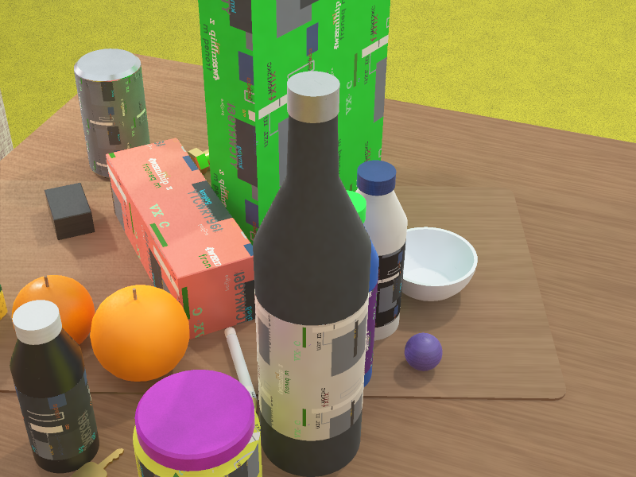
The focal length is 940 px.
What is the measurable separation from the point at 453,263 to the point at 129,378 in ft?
1.02

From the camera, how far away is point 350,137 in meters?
0.92

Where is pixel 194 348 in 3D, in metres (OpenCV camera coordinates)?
(-0.103, 0.092, 0.787)

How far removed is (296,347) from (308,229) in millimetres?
88

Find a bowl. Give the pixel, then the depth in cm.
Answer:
[436,264], 86.8 cm

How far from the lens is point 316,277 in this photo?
0.57m

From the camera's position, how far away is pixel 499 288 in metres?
0.85

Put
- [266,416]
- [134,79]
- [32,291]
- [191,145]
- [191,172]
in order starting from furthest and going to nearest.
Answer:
[191,145] > [134,79] > [191,172] > [32,291] > [266,416]

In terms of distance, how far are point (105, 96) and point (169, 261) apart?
0.787 feet

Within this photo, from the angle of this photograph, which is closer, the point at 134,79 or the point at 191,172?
the point at 191,172

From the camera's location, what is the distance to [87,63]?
3.068ft

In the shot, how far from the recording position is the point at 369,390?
2.464 feet

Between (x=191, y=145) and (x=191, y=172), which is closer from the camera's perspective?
(x=191, y=172)

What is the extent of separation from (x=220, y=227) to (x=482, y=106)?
191.3cm

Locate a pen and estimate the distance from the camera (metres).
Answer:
(240, 362), 0.761 metres

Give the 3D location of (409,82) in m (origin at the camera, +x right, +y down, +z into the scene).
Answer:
(0.265, -0.450, 2.710)

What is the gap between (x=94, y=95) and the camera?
92.5cm

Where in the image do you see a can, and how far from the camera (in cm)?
(110, 104), 93.1 cm

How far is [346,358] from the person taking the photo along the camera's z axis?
0.62m

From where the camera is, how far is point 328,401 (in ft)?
2.10

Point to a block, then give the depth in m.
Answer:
(69, 211), 0.898 m
